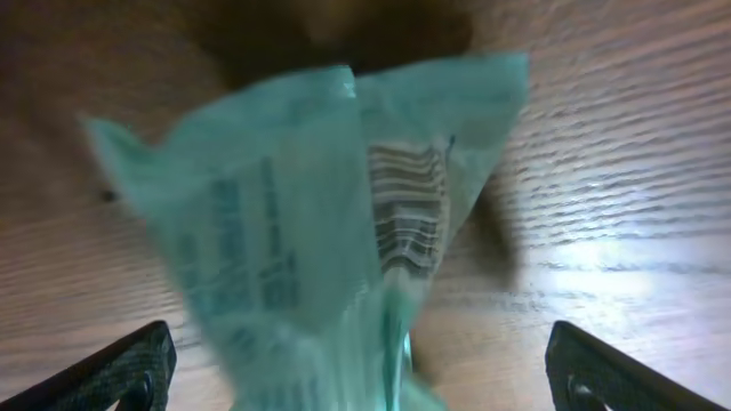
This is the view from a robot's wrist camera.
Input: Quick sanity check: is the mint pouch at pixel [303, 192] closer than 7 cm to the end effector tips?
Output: Yes
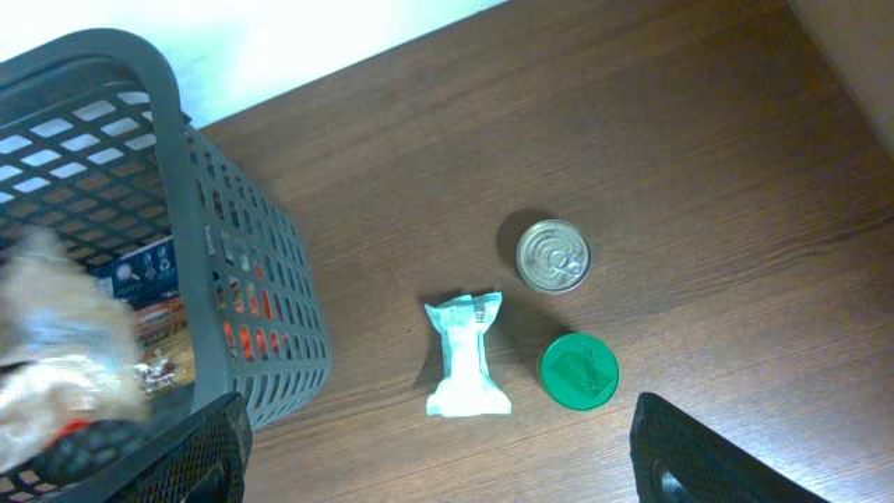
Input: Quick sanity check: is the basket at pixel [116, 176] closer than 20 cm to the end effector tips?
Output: No
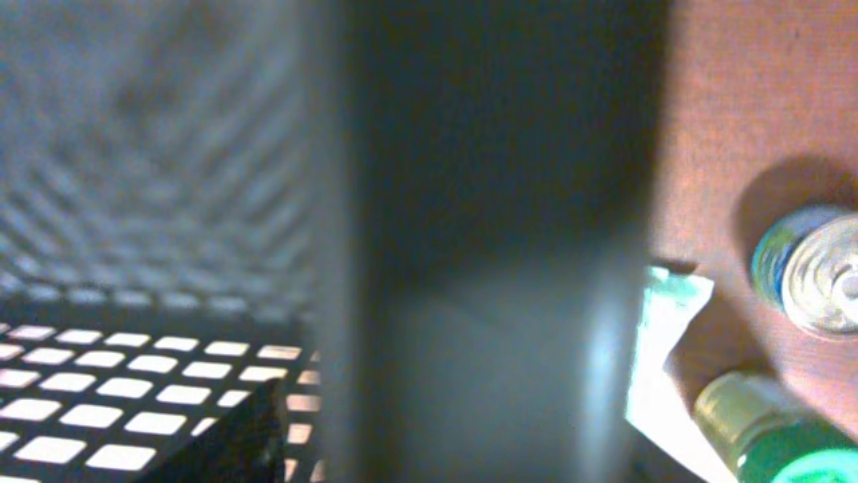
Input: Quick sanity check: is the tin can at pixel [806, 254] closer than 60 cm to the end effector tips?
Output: Yes
